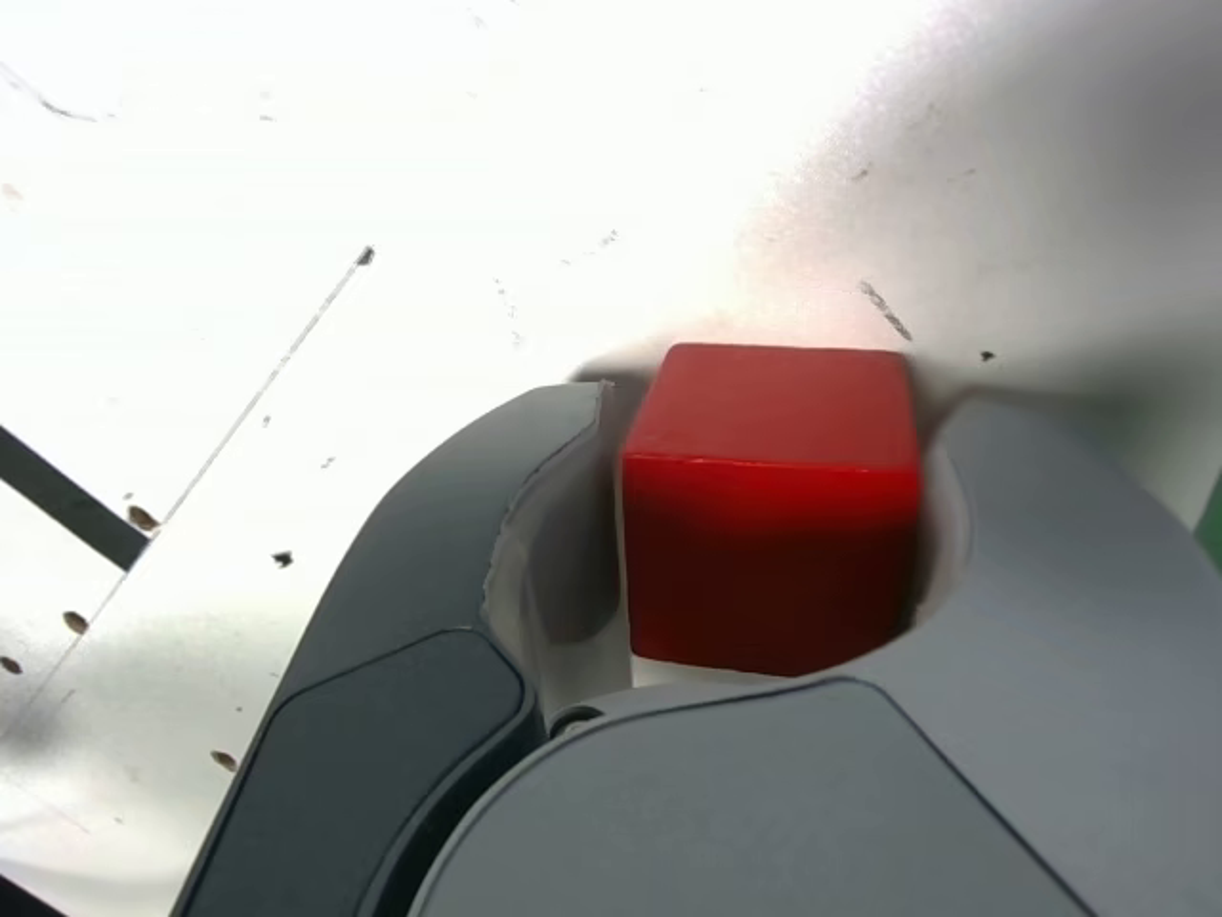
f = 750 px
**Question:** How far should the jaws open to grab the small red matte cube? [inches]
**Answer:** 1.6 in

